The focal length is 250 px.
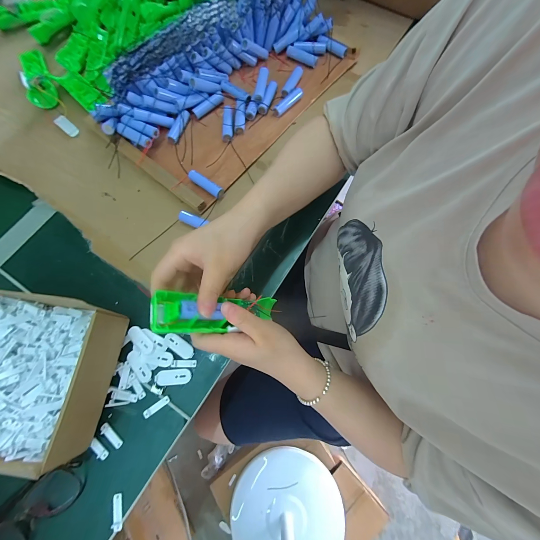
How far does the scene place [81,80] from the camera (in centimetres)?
49.6

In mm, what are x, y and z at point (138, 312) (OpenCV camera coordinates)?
(-203, 65, 379)

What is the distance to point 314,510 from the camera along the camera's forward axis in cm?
80.7

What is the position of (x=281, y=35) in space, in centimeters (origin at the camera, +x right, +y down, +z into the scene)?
(2.2, -46.6, 49.0)

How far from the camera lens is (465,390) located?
0.192 meters

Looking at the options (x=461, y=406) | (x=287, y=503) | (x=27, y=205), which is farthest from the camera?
(x=287, y=503)

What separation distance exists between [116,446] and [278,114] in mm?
585

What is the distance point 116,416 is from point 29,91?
628 mm

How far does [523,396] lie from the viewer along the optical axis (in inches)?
6.42

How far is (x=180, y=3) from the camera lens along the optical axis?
49.6 centimetres

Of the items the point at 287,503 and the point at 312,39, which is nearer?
the point at 312,39

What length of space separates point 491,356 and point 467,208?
0.108 m

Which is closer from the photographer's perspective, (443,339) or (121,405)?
(443,339)

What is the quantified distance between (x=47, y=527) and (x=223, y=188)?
515 mm

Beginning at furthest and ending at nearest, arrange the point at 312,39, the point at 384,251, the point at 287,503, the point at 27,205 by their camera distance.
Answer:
the point at 287,503
the point at 312,39
the point at 27,205
the point at 384,251

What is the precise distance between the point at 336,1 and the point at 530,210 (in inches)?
31.94

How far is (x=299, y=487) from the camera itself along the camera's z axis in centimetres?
82.6

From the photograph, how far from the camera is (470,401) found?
189 mm

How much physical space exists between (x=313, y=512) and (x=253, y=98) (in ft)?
3.850

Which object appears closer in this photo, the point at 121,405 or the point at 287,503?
the point at 121,405

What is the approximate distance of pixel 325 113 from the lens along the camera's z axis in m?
0.342

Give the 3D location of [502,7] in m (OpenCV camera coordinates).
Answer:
(0.149, -0.168, 0.158)

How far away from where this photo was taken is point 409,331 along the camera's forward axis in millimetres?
230
